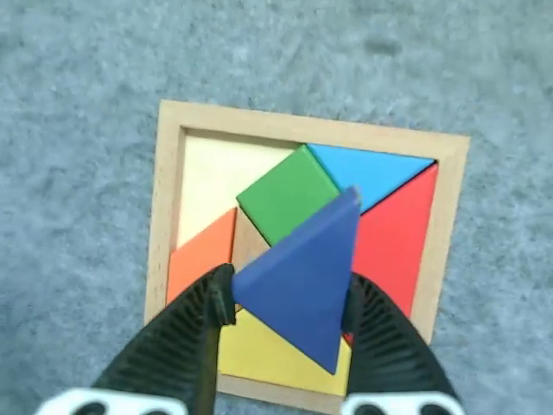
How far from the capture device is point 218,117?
0.505ft

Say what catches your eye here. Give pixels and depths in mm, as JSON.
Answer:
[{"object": "red triangle", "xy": [398, 238], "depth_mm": 150}, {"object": "green square", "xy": [289, 195], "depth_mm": 152}, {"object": "yellow triangle", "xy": [268, 354], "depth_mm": 163}, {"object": "square wooden tray", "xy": [168, 172], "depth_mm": 159}, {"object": "light blue triangle", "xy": [371, 169], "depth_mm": 148}]

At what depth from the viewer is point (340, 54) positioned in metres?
0.153

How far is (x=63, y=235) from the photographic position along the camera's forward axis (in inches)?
7.04

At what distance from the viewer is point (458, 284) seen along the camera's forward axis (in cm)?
15.9

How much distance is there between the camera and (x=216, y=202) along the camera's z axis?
16.5 cm

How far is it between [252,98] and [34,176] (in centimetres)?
10.6

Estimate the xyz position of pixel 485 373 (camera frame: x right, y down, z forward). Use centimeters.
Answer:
(8.2, 6.9, 16.2)

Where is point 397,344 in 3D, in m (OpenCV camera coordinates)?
(0.026, 0.032, 0.092)

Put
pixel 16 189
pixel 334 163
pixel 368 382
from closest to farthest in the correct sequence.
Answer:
pixel 368 382
pixel 334 163
pixel 16 189

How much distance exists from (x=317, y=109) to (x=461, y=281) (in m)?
0.091

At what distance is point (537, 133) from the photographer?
148mm

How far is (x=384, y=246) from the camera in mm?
151

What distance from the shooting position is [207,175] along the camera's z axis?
0.539 ft

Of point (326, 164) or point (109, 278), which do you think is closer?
point (326, 164)

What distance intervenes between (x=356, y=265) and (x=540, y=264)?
7.2 cm

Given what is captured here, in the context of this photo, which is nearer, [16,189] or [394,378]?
[394,378]

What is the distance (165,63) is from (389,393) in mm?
147
